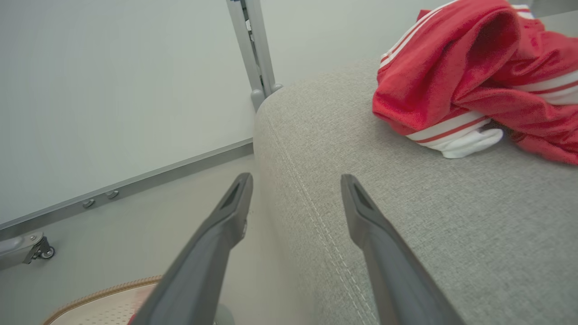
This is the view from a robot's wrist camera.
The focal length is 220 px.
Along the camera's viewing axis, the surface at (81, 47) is 0.473 m out.
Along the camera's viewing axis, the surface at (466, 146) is 0.177 m out.
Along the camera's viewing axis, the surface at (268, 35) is 0.586 m out.
